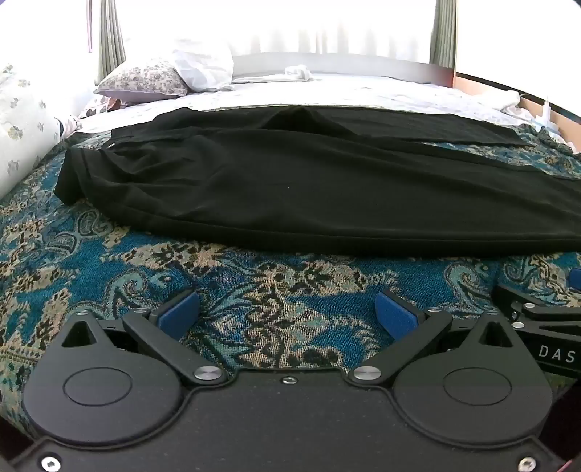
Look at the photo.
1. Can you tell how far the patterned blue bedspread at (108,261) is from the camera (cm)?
I'd estimate 16.9 cm.
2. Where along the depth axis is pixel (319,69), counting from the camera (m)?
It's roughly 1.459 m from the lens.
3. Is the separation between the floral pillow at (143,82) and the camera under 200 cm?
Yes.
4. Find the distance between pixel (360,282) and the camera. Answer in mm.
160 mm.
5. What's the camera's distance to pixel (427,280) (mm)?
The depth is 158 mm.
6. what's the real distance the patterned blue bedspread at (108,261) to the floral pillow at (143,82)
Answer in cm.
Looks like 102.4 cm.
